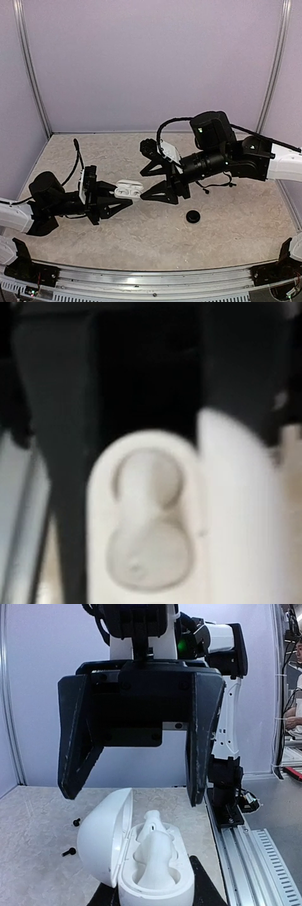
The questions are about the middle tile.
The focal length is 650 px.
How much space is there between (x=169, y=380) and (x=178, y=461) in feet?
0.163

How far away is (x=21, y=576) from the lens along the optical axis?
1.346ft

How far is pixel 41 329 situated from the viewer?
0.154 meters

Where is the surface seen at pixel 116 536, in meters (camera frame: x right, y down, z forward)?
(-0.007, 0.016, 0.122)

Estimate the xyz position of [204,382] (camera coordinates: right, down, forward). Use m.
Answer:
(0.012, -0.016, 0.145)

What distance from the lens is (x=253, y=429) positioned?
138 millimetres

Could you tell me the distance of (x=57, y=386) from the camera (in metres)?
0.147

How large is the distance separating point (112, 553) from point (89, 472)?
0.024 m

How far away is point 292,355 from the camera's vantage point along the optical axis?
0.574 feet

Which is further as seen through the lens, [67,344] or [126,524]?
[67,344]

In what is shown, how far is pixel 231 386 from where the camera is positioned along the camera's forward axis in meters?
0.143

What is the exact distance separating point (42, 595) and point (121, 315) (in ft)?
0.922

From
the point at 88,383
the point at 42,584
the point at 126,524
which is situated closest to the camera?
the point at 126,524

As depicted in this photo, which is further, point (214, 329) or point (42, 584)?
point (42, 584)

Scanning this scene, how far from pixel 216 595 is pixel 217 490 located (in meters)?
0.019

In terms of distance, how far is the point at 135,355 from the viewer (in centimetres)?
16.5

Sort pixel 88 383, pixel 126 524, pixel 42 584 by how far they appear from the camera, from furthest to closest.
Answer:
pixel 42 584
pixel 88 383
pixel 126 524

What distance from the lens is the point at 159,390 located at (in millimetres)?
177

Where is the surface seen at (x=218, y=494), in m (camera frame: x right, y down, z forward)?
(0.012, 0.007, 0.115)

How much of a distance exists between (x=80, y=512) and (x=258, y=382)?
0.048 metres

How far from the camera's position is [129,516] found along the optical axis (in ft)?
0.399
